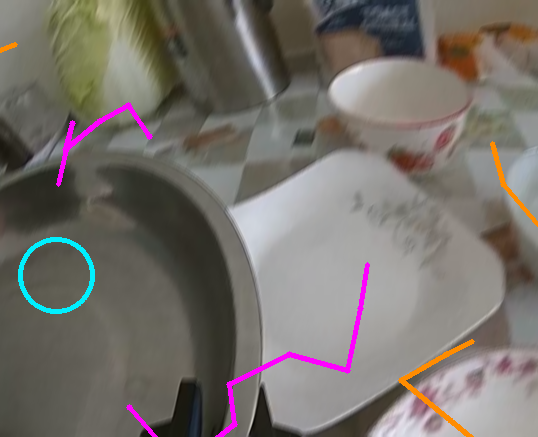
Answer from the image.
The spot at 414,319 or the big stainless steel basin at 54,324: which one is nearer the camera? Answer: the big stainless steel basin at 54,324
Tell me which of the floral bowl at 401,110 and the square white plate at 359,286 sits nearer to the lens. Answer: the square white plate
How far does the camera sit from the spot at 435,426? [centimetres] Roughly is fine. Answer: ~17 cm
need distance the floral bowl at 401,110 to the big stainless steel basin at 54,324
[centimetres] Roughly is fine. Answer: ~32 cm
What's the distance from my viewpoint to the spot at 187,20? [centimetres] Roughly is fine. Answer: ~39 cm
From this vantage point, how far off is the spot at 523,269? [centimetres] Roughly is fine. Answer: ~23 cm
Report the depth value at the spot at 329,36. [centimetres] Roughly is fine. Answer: ~39 cm
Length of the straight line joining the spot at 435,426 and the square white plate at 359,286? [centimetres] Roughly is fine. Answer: ~10 cm
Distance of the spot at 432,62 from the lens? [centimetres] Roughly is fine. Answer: ~39 cm
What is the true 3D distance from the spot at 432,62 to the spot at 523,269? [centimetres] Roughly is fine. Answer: ~25 cm
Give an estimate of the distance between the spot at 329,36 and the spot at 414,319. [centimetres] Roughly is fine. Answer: ~31 cm
